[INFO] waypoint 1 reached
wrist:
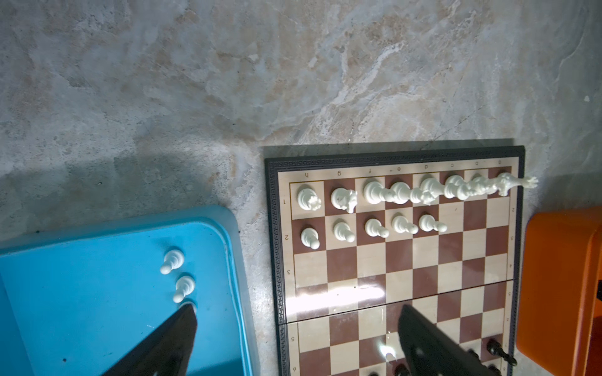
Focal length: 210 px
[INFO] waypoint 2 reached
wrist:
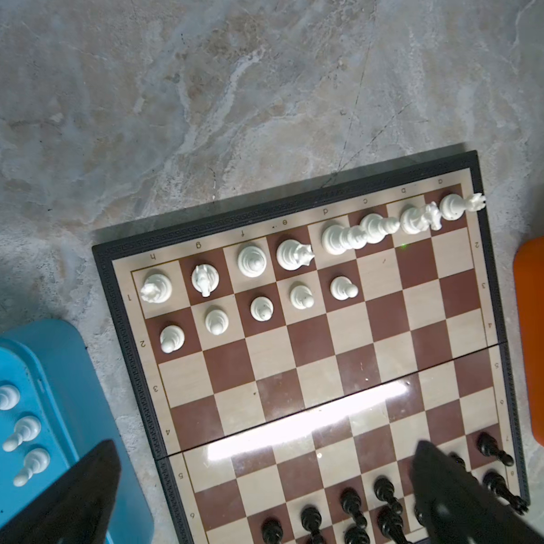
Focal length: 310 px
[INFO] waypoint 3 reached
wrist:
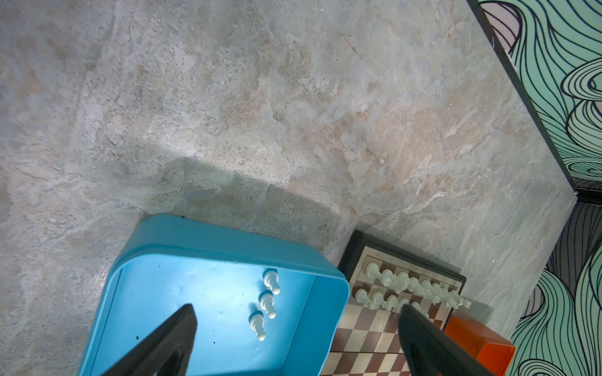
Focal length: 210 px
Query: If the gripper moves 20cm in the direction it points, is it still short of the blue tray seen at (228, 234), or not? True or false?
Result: False
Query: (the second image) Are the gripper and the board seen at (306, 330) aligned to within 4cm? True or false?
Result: False
